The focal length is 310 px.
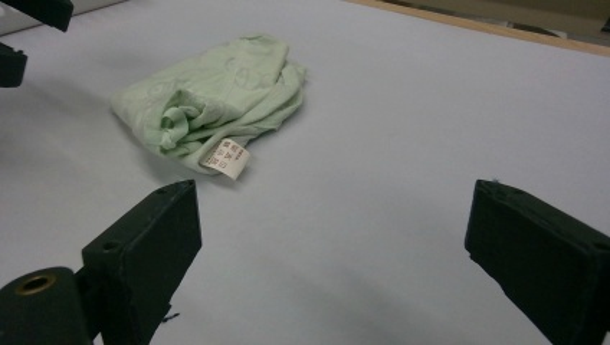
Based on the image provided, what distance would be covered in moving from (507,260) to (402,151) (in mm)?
122

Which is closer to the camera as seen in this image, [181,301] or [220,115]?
[181,301]

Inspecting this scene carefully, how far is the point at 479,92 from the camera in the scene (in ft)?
0.796

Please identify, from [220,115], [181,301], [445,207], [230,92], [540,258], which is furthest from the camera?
[230,92]

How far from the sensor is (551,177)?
0.581 ft

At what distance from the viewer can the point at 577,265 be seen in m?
0.060

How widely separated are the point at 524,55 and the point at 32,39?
1.595 ft

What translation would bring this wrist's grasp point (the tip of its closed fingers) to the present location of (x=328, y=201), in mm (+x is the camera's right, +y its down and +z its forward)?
(4, 9, 53)

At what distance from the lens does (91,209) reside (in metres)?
0.163

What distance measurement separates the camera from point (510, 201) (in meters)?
0.077

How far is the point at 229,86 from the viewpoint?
224mm

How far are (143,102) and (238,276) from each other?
0.131 meters

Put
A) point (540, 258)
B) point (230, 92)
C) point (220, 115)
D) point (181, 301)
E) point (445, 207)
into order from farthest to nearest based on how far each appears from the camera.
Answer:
point (230, 92), point (220, 115), point (445, 207), point (181, 301), point (540, 258)

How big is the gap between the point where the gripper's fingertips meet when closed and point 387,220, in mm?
58

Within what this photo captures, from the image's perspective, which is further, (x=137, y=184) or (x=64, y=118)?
(x=64, y=118)

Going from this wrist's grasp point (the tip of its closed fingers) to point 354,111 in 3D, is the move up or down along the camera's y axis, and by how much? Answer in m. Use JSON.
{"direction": "up", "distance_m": 0.050}

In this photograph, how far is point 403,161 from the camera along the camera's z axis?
18.8 cm

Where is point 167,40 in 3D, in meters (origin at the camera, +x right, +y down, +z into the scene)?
(-0.139, -0.133, 0.316)

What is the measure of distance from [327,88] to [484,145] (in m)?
0.119

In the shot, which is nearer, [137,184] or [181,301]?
[181,301]

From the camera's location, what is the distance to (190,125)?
17.9cm

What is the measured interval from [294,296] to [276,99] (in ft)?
0.424

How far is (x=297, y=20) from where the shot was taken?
352 mm

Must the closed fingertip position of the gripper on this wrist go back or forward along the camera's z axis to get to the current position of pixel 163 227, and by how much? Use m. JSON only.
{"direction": "back", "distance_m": 0.042}

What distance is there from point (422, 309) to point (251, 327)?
6.9cm

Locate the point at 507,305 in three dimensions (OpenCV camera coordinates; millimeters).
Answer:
(82, 54, 126)

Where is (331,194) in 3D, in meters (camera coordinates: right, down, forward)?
(0.015, 0.012, 0.170)
